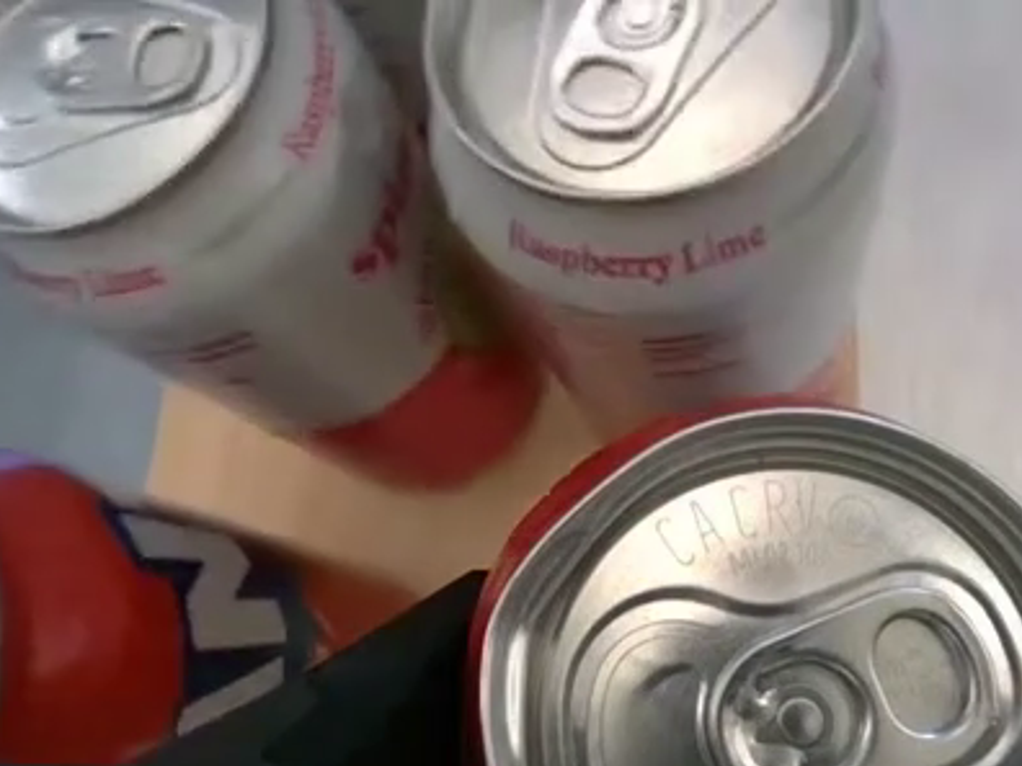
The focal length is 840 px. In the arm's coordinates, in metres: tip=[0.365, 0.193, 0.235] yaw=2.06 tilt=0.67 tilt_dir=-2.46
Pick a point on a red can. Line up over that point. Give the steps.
Red can: pixel (45, 622)
Spot straight below the gripper: (717, 617)
Error right in the image ≈ -0.078 m
Error up in the image ≈ -0.002 m
Image right, in the arm's axes = (cos(yaw), sin(yaw)) = (cos(2.06), sin(2.06)) = (-0.470, 0.883)
Image up, in the arm's axes = (-sin(yaw), cos(yaw)) = (-0.883, -0.470)
Move = error right * image right + error up * image up = -0.078 * (-0.470, 0.883) + (-0.002) * (-0.883, -0.470) = (0.038, -0.068) m
New position = tip + move = (0.365, 0.193) + (0.038, -0.068) = (0.403, 0.125) m
Length of the move = sqrt(0.038^2 + (-0.068)^2) = 0.078 m
Already lined up (within 0.02 m)? 0.078 >= 0.02, so no
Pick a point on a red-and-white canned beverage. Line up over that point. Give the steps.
Red-and-white canned beverage: pixel (664, 130)
Spot straight below the gripper: (717, 617)
Error right in the image ≈ -0.003 m
Error up in the image ≈ 0.055 m
Image right, in the arm's axes = (cos(yaw), sin(yaw)) = (cos(2.06), sin(2.06)) = (-0.470, 0.883)
Image up, in the arm's axes = (-sin(yaw), cos(yaw)) = (-0.883, -0.470)
Move = error right * image right + error up * image up = -0.003 * (-0.470, 0.883) + 0.055 * (-0.883, -0.470) = (-0.047, -0.028) m
New position = tip + move = (0.365, 0.193) + (-0.047, -0.028) = (0.318, 0.165) m
Length of the move = sqrt((-0.047)^2 + (-0.028)^2) = 0.055 m
Already lined up (within 0.02 m)? 0.055 >= 0.02, so no
